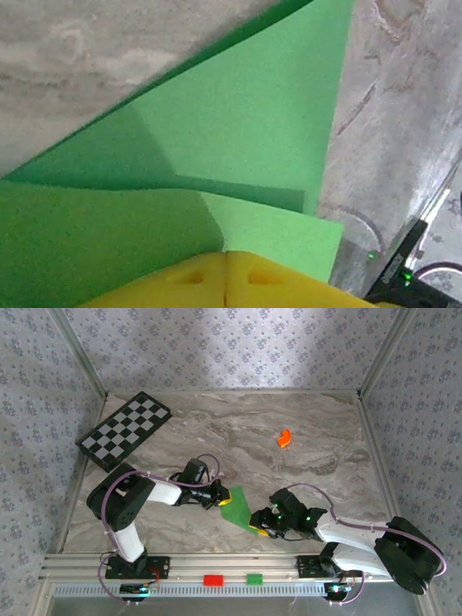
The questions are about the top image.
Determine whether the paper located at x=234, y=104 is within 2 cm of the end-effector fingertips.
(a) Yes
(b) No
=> b
